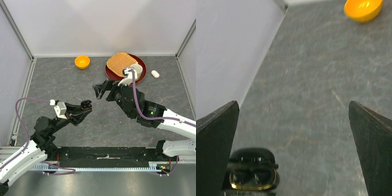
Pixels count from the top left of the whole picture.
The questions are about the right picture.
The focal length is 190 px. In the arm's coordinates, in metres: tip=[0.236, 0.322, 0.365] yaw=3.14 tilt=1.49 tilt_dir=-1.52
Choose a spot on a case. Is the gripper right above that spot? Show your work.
Case: at (253, 175)
Where the gripper would land: (387, 170)
Gap right in the image: about -0.087 m
Gap up in the image: about -0.035 m
Image right, in the arm's axes = (cos(yaw), sin(yaw)) = (cos(3.14), sin(3.14)) = (-1.000, 0.002)
Image up, in the arm's axes = (-sin(yaw), cos(yaw)) = (-0.002, -1.000)
Move = gap right * image right + gap up * image up = -0.087 * (-1.000, 0.002) + (-0.035) * (-0.002, -1.000) = (0.087, 0.035) m
Goal = tip + move = (0.236, 0.322) + (0.087, 0.035) = (0.323, 0.357) m
Length of the move = sqrt(0.087^2 + 0.035^2) = 0.094 m
Lined up (within 0.02 m)? 0.094 >= 0.02, so no
